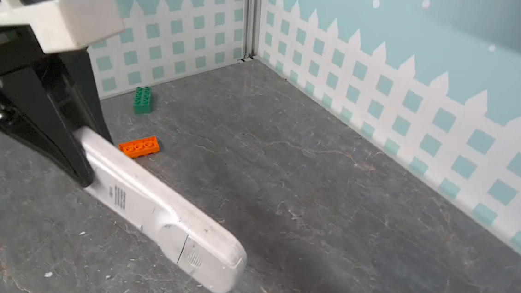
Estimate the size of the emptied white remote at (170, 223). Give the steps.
Real size ≈ 12.3 cm
Edge pixels: (90, 163), (240, 276)
Apparent size = √((240 − 90)² + (276 − 163)²) = 188 px
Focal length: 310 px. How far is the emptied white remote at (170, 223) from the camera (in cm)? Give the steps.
Depth = focal length × real size / apparent size = 310 × 12.3 / 188 = 20.3 cm
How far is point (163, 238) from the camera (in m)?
0.220
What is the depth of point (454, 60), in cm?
47.4
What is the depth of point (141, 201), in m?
0.209
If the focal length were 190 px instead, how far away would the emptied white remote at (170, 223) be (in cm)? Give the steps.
Depth = focal length × real size / apparent size = 190 × 12.3 / 188 = 12.4 cm
